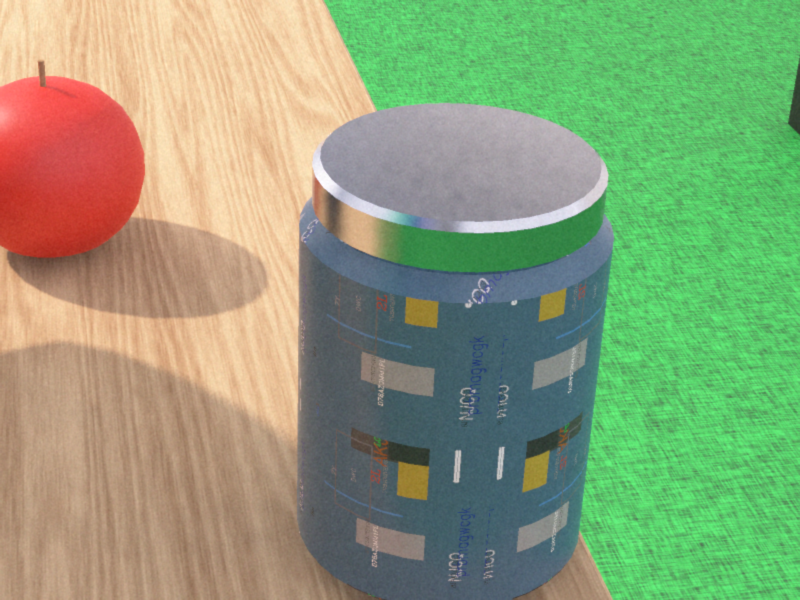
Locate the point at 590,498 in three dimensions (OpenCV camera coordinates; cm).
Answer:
(22.3, 23.2, 184.0)

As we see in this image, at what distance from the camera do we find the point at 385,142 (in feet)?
1.392

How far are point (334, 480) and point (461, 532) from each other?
3.8 cm

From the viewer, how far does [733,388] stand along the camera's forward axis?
2.059m

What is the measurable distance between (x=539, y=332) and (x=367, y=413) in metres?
0.051

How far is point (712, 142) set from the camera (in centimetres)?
275.2

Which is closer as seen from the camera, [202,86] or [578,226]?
[578,226]

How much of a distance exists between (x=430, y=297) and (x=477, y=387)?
2.9cm

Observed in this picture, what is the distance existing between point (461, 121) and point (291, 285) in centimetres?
18.5

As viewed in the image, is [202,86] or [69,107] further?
[202,86]

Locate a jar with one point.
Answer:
[448,349]

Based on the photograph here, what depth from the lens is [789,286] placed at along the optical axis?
2.307 m

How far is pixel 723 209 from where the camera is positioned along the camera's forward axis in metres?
2.522

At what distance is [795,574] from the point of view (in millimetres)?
1733

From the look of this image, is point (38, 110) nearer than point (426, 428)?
No

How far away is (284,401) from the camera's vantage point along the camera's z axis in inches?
21.18

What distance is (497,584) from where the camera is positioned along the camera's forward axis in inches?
17.27

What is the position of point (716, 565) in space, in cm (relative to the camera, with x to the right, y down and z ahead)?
(35.1, 29.4, 174.2)
